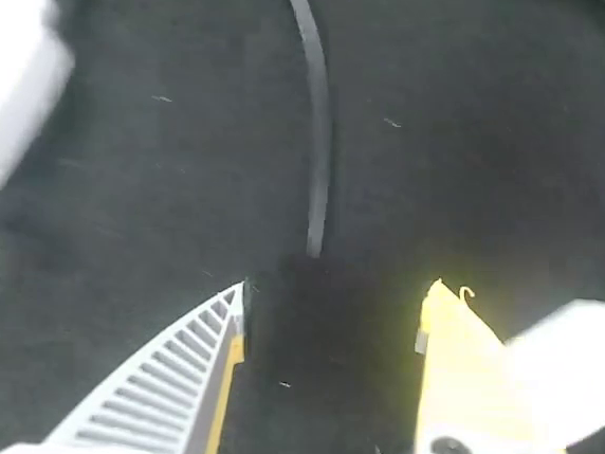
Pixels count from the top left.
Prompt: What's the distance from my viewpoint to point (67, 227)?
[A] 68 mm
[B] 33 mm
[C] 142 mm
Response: C

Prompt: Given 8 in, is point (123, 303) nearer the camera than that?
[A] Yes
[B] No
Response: A

